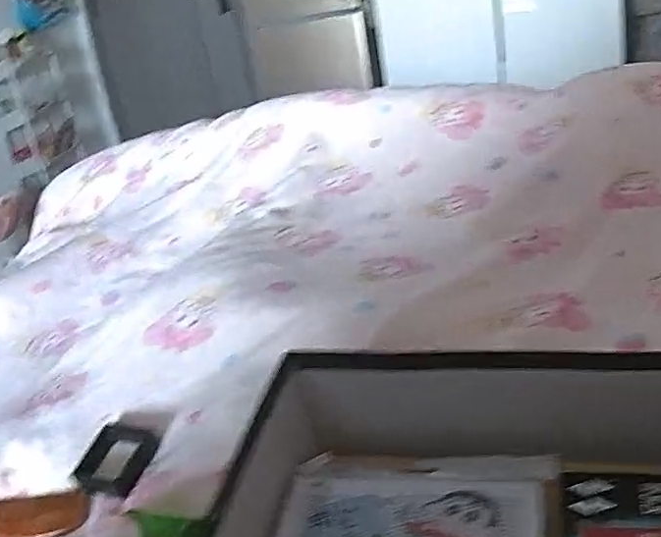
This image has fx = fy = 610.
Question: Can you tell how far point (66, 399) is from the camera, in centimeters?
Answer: 60.0 centimeters.

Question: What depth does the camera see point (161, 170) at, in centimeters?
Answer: 111.7 centimeters.

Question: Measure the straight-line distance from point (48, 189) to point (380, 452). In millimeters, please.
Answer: 1135 millimeters.

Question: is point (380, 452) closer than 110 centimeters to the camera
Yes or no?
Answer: Yes.

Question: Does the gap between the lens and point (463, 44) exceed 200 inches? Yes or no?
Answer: No.

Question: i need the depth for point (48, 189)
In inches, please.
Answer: 50.2 inches.

